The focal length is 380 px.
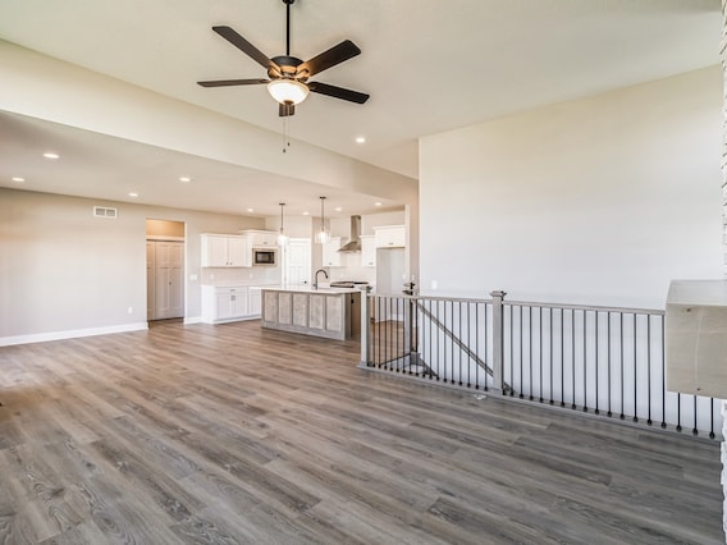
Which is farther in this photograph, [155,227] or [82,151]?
[155,227]

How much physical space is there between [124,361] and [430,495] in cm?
519

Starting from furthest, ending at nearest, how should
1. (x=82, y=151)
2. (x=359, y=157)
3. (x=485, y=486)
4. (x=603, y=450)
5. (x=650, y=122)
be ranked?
(x=359, y=157)
(x=82, y=151)
(x=650, y=122)
(x=603, y=450)
(x=485, y=486)

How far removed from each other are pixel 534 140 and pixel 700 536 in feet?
12.5

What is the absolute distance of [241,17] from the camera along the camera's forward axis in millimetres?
2856

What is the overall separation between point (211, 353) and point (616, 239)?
580cm

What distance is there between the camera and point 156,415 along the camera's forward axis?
3692 millimetres

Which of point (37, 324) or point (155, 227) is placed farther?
point (155, 227)

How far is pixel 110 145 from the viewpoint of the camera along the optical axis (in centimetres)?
436

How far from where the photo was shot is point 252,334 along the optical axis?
7.89 m

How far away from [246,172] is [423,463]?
4.53 m

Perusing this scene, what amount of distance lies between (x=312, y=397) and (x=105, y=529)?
218cm

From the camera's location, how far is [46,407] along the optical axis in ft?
12.9

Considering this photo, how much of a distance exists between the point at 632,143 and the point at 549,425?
2897 mm

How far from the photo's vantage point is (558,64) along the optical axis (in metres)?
3.42

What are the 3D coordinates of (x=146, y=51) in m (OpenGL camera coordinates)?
(-1.88, 1.92, -3.35)

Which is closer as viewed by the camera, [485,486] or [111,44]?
[485,486]

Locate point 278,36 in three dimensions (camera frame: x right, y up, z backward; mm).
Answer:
(-682, 1898, -3078)

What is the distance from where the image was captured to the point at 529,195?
4.44m

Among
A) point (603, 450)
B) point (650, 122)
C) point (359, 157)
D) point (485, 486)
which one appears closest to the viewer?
point (485, 486)

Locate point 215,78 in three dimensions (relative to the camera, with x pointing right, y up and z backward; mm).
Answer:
(-1455, 1913, -3790)

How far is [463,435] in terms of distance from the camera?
10.4 ft

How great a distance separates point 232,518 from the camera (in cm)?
220
